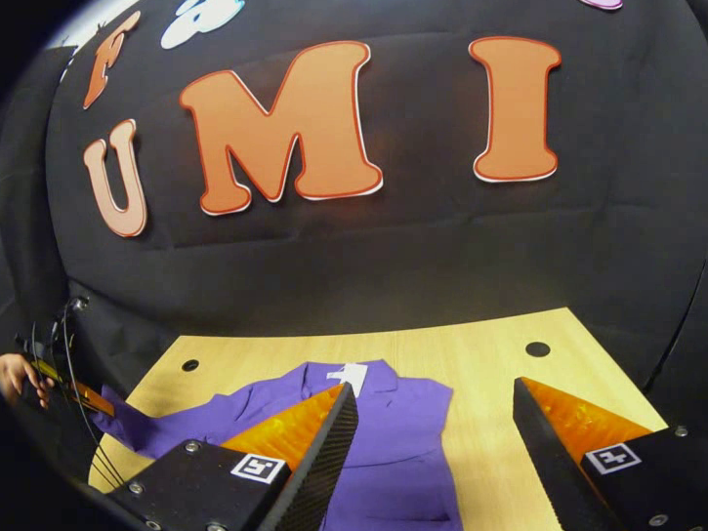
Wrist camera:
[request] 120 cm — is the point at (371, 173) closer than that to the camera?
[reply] Yep
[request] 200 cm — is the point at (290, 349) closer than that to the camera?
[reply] Yep
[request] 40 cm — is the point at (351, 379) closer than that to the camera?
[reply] Nope
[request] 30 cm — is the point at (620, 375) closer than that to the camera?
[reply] Nope
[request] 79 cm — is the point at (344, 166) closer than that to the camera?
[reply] Yep
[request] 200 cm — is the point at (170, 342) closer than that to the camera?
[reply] Yep
